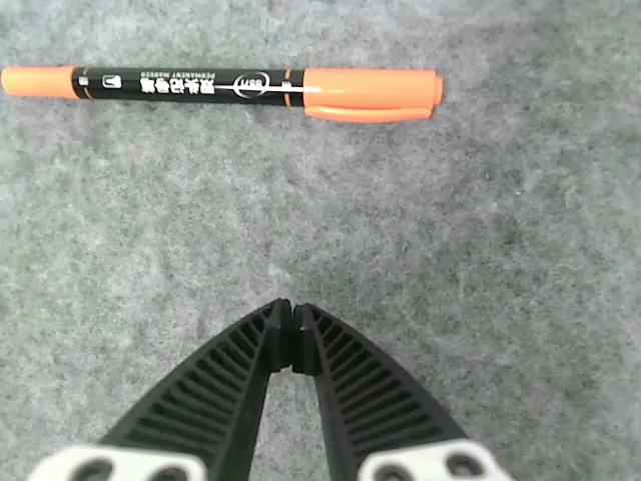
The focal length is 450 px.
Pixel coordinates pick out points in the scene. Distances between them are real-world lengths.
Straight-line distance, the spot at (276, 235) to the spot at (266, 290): 0.7 inches.
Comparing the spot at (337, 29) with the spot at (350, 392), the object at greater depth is the spot at (337, 29).
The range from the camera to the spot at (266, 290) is 5.4 inches.
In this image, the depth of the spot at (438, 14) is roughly 5.6 inches.
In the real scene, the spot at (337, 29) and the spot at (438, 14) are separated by 1.3 inches, point to point.
